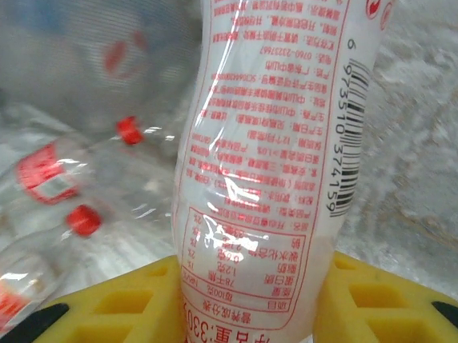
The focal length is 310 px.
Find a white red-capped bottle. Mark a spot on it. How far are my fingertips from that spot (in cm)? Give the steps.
Where the fingertips would meet: pixel (249, 269), depth ≈ 9.3 cm
White red-capped bottle: pixel (32, 267), depth ≈ 29.2 cm
Ahead = object depth - fingertip depth = 29.2 - 9.3 = 19.9 cm
Right of the fingertips ≈ -20.3 cm
Down from the fingertips ≈ 7.4 cm
Total distance = √(ahead² + right² + down²) = √(19.9² + (-20.3)² + 7.4²) = 29.4 cm
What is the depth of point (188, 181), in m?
0.07
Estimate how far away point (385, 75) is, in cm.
31.4
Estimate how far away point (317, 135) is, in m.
0.06
